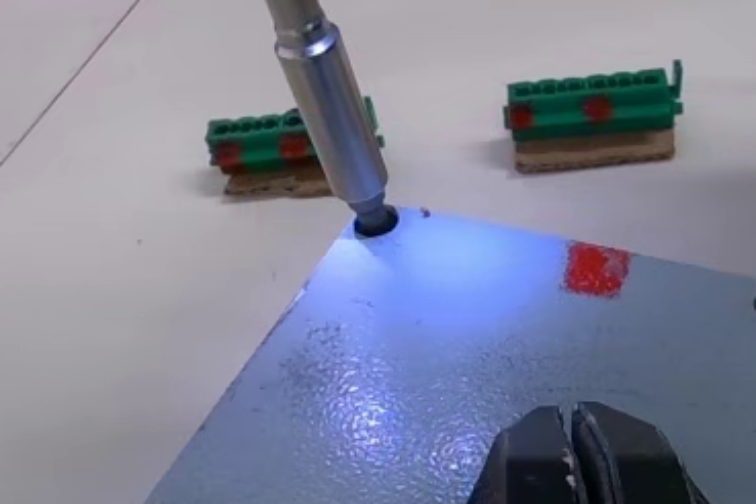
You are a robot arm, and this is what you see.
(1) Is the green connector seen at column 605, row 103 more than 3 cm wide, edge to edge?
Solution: nope
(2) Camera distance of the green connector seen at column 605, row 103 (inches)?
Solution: Roughly 8.5 in.
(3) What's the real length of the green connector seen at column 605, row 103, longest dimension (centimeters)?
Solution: Approximately 4.7 cm.
